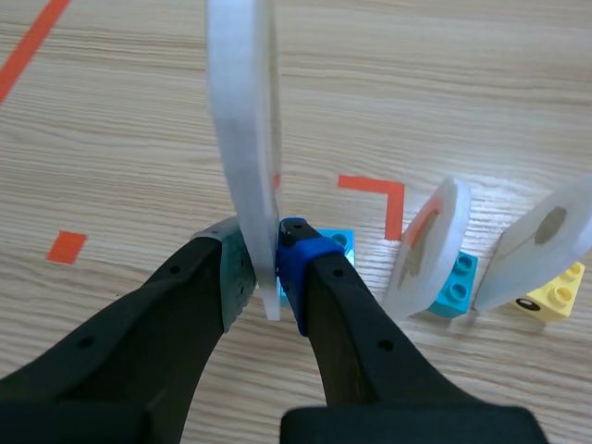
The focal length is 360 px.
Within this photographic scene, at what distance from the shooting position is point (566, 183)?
0.754 ft

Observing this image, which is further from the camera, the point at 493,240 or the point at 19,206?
the point at 19,206

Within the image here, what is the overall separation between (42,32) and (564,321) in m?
0.440

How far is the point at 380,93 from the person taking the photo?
0.870 feet

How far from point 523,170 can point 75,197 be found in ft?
0.971

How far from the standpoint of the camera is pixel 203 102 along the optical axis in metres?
0.268

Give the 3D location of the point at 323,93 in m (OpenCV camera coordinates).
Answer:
(0.016, -0.093, 0.267)

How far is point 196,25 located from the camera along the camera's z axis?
0.995ft

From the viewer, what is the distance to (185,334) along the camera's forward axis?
0.086m

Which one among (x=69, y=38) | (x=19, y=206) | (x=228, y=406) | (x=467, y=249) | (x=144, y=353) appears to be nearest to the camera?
(x=144, y=353)

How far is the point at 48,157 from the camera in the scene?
0.253 m

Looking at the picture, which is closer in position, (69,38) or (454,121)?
(454,121)

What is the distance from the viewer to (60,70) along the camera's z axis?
0.941ft

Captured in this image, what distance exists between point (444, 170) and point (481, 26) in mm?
146

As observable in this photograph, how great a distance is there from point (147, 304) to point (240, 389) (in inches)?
5.31

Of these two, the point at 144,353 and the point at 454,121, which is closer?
the point at 144,353

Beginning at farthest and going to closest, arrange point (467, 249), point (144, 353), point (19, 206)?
point (19, 206) > point (467, 249) > point (144, 353)

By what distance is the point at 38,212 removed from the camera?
0.770ft

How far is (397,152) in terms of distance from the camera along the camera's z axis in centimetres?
24.4

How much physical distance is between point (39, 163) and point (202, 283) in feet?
0.761

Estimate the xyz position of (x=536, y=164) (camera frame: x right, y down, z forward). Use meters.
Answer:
(0.155, -0.037, 0.236)

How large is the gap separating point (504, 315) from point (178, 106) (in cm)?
25.4

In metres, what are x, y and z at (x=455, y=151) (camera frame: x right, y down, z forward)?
(0.103, -0.047, 0.242)
